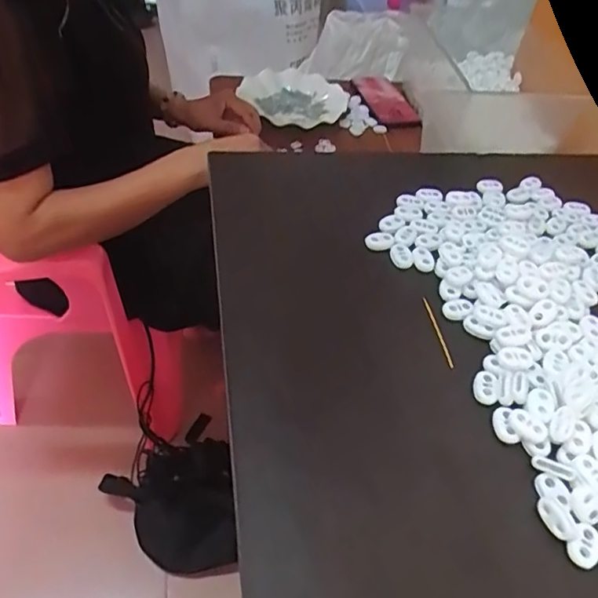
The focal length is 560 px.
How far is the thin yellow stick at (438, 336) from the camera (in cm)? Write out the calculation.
Edge pixels: (423, 296), (452, 369)
True size: about 5.2 cm
Size in pixels = sqrt((452 - 423)^2 + (369 - 296)^2) = 79 px
Depth = focal length * true size / size in pixels = 560 * 5.2 / 79 = 36.9 cm
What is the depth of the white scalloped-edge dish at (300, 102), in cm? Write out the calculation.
Edge pixels: (236, 92), (348, 104)
True size: about 19.3 cm
Size in pixels = sqrt((348 - 236)^2 + (104 - 92)^2) = 113 px
Depth = focal length * true size / size in pixels = 560 * 19.3 / 113 = 95.6 cm
